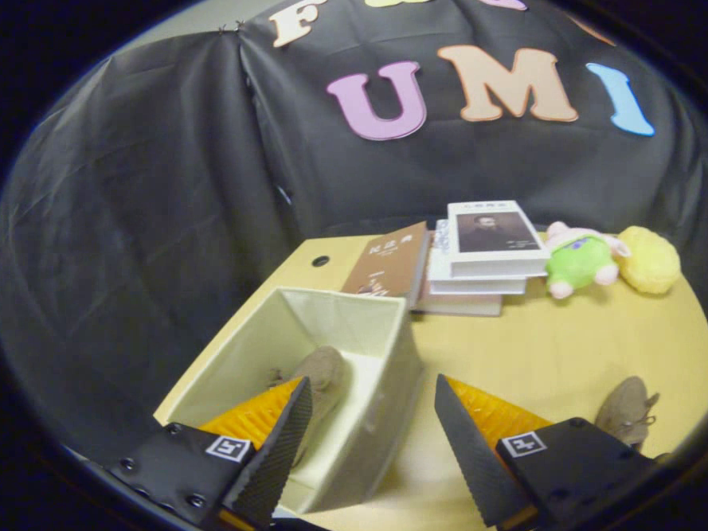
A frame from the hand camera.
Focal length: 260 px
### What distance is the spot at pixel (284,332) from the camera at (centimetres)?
36.9

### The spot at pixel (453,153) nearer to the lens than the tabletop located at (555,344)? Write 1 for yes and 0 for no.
0

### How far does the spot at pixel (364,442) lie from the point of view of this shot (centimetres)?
17.2

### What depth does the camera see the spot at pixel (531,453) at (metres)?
0.047

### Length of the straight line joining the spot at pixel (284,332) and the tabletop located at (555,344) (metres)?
0.429

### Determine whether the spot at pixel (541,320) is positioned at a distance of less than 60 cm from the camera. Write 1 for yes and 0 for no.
1

